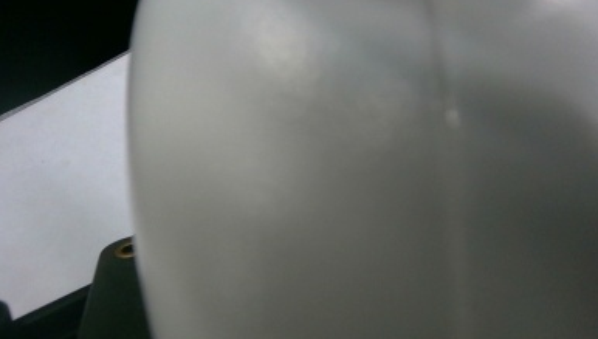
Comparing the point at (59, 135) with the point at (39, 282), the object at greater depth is the point at (59, 135).
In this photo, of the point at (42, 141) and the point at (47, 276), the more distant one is the point at (42, 141).
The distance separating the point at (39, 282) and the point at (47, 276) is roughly 5 millimeters.
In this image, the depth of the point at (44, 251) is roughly 224 millimeters.
